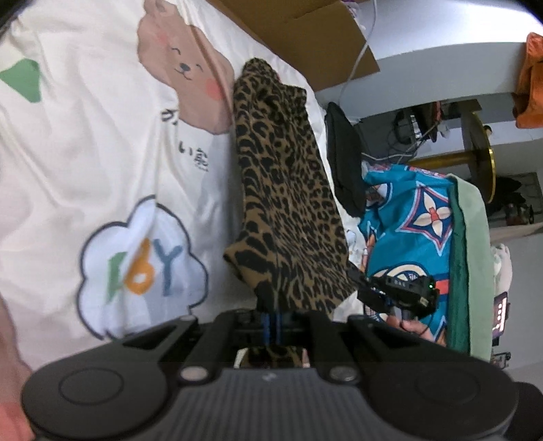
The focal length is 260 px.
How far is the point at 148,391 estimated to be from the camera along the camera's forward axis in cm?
4.3

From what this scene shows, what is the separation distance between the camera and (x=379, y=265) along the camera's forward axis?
687mm

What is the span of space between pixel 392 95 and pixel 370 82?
0.328 feet

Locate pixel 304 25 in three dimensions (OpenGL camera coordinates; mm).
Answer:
(77, 460, -454)

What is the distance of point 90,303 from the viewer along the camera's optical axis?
0.488 feet

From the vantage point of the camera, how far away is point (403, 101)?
669mm

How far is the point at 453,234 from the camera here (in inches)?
23.07

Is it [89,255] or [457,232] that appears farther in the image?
[457,232]

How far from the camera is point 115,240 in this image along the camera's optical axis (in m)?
0.178

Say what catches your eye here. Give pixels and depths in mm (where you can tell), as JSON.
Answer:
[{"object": "cream bedsheet", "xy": [83, 141], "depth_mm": 160}, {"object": "black garment", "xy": [344, 162], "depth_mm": 662}, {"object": "leopard-print garment", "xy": [289, 203]}, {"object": "turquoise patterned cloth", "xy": [419, 224], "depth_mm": 660}]

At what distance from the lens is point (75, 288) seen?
0.141m

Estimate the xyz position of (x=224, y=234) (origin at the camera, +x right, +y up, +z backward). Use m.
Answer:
(-0.055, -0.016, -0.290)

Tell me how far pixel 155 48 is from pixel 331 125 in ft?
1.703

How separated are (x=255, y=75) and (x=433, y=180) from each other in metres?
0.626

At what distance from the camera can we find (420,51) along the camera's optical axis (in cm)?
46.3

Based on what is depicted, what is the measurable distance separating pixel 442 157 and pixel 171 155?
1.524 meters

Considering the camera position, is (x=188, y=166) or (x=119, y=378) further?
(x=188, y=166)

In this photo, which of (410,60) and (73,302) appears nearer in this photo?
(73,302)
